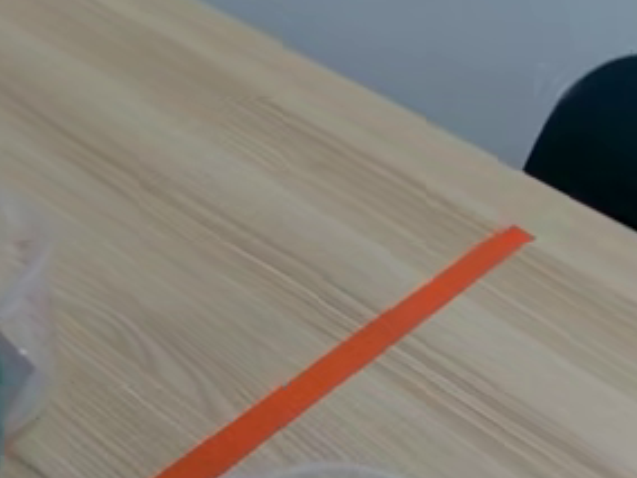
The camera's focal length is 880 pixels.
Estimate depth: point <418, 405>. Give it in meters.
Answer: Its depth is about 0.452 m.
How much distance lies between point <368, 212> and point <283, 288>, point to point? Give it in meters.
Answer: Approximately 0.099 m.
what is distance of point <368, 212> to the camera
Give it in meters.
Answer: It's about 0.586 m away.
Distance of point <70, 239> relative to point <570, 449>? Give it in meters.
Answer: Roughly 0.309 m in a straight line.
